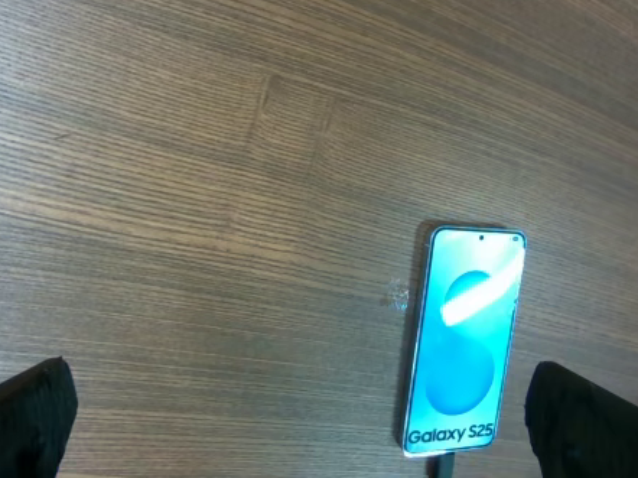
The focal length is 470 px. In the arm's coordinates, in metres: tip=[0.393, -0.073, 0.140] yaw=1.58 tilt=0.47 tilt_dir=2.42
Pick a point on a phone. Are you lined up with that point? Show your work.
Phone: pixel (475, 256)
Going straight down, the gripper lands at: (208, 252)
Offset right in the image ≈ 0.159 m
Offset up in the image ≈ -0.008 m
Image right, in the arm's axes = (cos(yaw), sin(yaw)) = (cos(1.58), sin(1.58)) = (-0.009, 1.000)
Image up, in the arm's axes = (-sin(yaw), cos(yaw)) = (-1.000, -0.009)
Move = offset right * image right + offset up * image up = 0.159 * (-0.009, 1.000) + (-0.008) * (-1.000, -0.009) = (0.007, 0.159) m
Goal = tip + move = (0.393, -0.073) + (0.007, 0.159) = (0.400, 0.086) m
Length of the move = sqrt(0.007^2 + 0.159^2) = 0.159 m
Lined up (within 0.02 m)? 0.159 >= 0.02, so no
